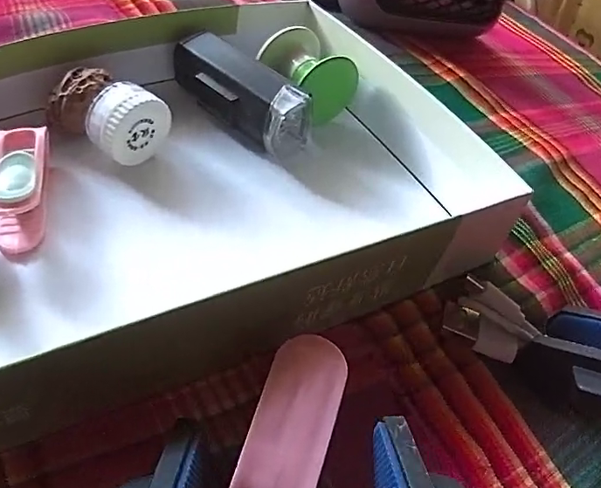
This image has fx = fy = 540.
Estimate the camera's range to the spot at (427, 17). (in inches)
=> Estimated at 12.0 inches.
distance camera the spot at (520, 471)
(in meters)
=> About 0.135 meters from the camera.
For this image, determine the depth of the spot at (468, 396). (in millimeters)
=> Roughly 150 millimeters from the viewpoint.
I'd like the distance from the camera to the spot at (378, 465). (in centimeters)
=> Maybe 10.8 centimeters.
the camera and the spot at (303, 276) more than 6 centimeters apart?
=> Yep.
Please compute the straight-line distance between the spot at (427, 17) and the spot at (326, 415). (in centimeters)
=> Roughly 26.6 centimeters in a straight line.
